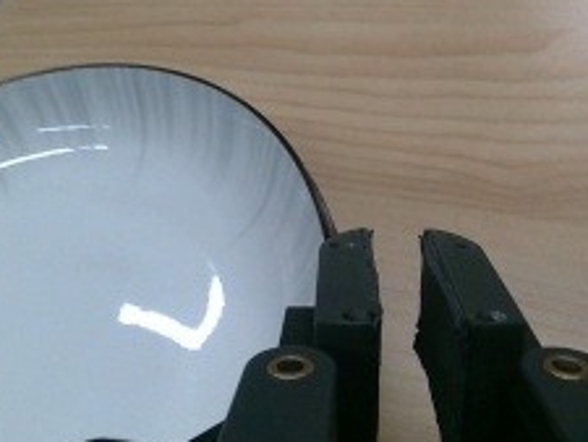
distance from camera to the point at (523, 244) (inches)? 6.4 inches
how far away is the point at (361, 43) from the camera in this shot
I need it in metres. 0.228 metres
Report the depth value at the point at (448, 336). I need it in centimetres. 7.7 centimetres
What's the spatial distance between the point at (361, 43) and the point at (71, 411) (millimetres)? 166 millimetres
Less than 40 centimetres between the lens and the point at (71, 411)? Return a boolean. True
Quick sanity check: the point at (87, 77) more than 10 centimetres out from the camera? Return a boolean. True
